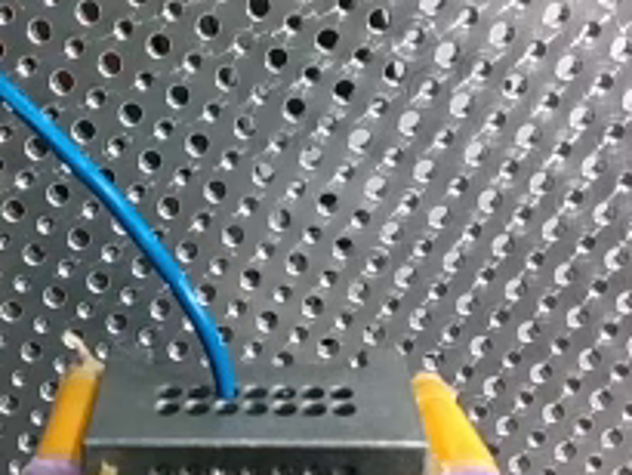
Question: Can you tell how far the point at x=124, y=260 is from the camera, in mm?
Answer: It's 365 millimetres away.

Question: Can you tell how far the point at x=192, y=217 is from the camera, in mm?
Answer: It's 360 millimetres away.

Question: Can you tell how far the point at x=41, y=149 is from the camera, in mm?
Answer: It's 355 millimetres away.

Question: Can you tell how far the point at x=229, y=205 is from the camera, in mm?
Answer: It's 359 millimetres away.

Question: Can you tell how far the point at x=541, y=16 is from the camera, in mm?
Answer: It's 341 millimetres away.

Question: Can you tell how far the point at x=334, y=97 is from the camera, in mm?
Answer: It's 347 millimetres away.

